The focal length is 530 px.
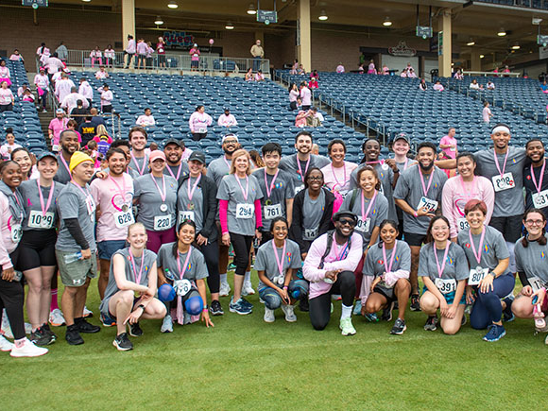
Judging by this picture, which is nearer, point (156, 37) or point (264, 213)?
point (264, 213)

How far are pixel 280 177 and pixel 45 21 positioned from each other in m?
24.1

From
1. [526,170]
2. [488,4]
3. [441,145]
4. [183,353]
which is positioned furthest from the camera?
[488,4]

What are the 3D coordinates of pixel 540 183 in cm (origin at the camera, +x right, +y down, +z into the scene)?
(262, -21, 501)

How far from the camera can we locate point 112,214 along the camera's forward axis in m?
5.09

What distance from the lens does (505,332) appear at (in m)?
4.57

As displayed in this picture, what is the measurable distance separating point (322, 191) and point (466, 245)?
151 centimetres

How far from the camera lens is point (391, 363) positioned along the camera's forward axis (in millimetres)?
4006

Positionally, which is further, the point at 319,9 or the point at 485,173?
the point at 319,9

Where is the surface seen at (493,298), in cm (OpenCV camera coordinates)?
(189, 80, 443)

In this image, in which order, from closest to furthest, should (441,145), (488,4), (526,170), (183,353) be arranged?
(183,353), (526,170), (441,145), (488,4)

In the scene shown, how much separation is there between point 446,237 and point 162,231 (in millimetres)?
2756

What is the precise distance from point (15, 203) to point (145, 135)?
2.32 meters

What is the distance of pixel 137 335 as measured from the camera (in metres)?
4.87

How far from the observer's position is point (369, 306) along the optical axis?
16.2 ft

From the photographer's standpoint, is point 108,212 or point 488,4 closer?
point 108,212

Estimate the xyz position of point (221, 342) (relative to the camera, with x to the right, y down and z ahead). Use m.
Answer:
(-0.45, 1.19, 4.62)

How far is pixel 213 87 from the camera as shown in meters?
19.5

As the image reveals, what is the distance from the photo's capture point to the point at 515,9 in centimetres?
2629

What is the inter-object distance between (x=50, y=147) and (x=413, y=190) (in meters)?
10.4

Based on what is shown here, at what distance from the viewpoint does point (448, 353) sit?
13.6ft

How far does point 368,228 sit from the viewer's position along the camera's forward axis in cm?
528

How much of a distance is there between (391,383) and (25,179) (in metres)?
3.80
